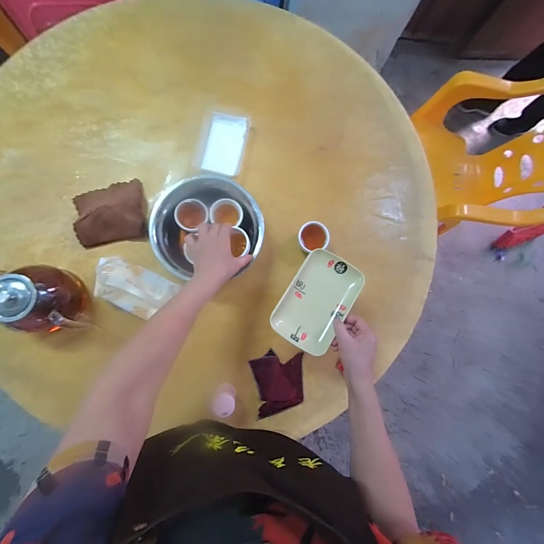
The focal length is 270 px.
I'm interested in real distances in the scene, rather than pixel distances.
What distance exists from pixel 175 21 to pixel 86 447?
0.957 meters

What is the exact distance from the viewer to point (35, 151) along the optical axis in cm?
63.2

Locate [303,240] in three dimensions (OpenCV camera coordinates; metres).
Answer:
(0.071, -0.071, 0.611)

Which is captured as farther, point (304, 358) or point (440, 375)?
point (440, 375)

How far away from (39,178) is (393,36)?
4.921 feet

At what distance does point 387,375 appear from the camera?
1.441 meters

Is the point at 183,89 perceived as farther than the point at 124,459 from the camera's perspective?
Yes

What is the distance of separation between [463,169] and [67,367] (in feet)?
4.977

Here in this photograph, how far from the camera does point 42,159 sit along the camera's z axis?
2.073ft

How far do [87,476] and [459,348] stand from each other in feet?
5.313

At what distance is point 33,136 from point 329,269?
2.458ft

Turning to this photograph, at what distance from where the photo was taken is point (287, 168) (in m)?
0.690

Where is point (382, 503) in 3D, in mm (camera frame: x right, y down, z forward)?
(155, 325, 380)

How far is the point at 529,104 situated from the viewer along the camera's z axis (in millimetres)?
1485

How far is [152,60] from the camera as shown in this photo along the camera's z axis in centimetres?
68.9

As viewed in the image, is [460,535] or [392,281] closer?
[392,281]

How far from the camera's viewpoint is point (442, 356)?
1.395 metres

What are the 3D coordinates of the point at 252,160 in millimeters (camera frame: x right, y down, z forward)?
(-49, -284, 690)

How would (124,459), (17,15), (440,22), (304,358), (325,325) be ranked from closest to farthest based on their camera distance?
(124,459) → (325,325) → (304,358) → (17,15) → (440,22)

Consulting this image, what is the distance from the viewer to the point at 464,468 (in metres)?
1.363

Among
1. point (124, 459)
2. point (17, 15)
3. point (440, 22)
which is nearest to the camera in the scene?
point (124, 459)

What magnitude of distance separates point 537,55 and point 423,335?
1503 millimetres

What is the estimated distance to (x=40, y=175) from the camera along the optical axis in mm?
625
